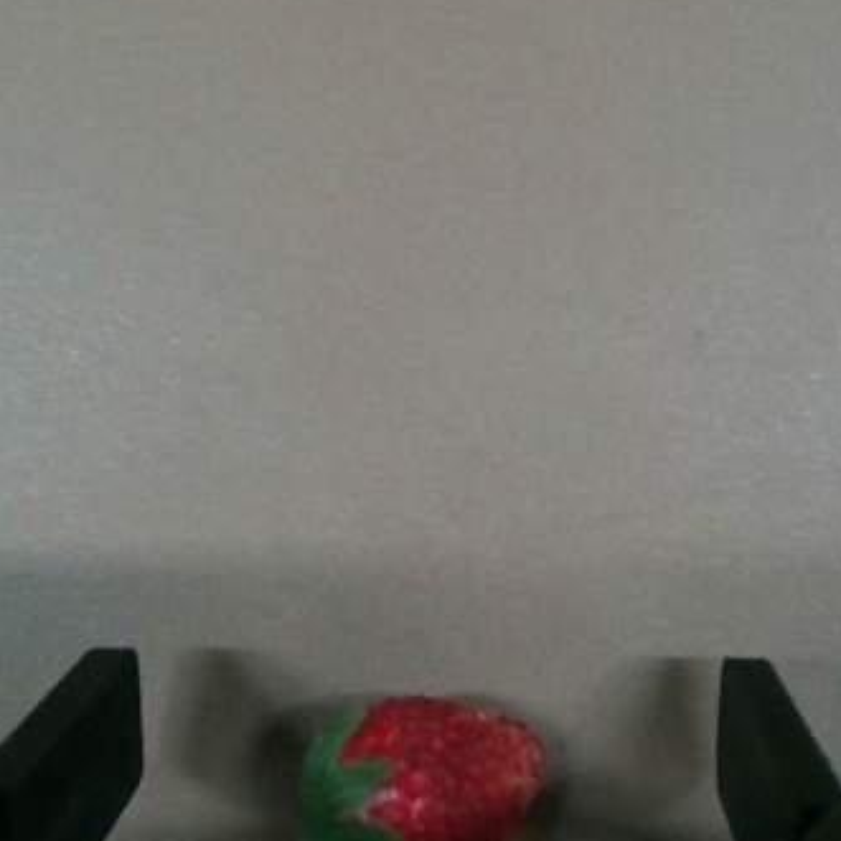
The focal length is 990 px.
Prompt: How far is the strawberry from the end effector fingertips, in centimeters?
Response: 2.8 cm

